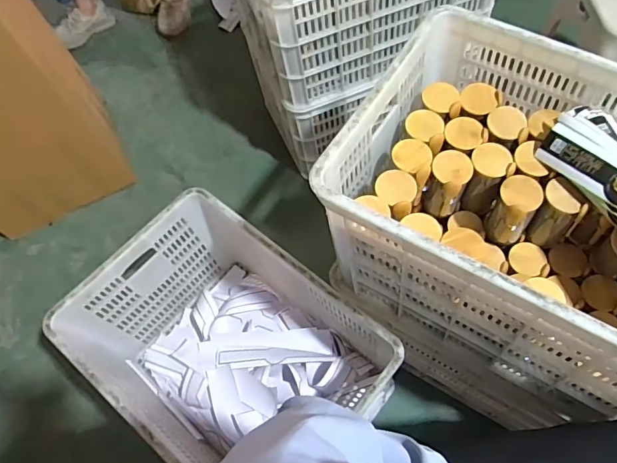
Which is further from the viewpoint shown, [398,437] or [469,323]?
[469,323]

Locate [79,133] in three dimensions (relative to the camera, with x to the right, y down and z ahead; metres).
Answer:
(-0.613, -0.264, 1.384)

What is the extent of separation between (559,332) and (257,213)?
0.999 metres

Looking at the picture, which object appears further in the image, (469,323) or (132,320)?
(132,320)

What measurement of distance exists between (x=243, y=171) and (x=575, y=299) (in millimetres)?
1033

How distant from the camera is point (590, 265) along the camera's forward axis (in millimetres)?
780

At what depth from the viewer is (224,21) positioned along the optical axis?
70.54 inches

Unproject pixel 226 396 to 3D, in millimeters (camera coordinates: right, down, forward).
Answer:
(-186, 395, 1125)

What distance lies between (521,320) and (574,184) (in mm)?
252

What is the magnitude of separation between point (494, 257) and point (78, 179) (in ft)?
3.972

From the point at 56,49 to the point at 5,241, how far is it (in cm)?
58.0

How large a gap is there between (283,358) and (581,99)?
844 millimetres

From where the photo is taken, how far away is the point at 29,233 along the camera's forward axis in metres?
1.504

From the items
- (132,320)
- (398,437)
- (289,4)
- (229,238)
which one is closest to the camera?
(398,437)

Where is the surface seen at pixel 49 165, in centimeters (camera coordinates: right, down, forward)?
(-70.6, -17.9, 141.1)

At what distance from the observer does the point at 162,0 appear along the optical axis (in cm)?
168.5

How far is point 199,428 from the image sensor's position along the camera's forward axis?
109.9cm

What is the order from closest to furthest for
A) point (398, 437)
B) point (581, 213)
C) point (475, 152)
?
point (398, 437) < point (581, 213) < point (475, 152)

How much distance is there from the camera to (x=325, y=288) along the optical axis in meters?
0.944

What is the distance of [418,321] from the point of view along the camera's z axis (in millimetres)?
862

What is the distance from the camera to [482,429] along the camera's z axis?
3.461 ft

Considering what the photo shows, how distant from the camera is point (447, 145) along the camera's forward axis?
776 millimetres

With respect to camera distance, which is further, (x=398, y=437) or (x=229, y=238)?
(x=229, y=238)
